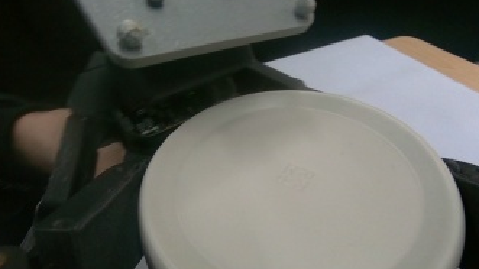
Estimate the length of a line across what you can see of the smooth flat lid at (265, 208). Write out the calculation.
Real size ≈ 7.1 cm
Opposite edges: (141, 208), (462, 208)
Size in pixels = 462 - 141 = 321 px
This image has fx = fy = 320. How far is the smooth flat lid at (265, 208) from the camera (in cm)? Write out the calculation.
Depth = focal length * real size / size in pixels = 320 * 7.1 / 321 = 7.1 cm
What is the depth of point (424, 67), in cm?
47.5
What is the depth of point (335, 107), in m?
0.096
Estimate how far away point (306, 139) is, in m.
0.087
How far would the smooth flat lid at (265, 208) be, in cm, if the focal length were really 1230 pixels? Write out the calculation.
Depth = focal length * real size / size in pixels = 1230 * 7.1 / 321 = 27.2 cm
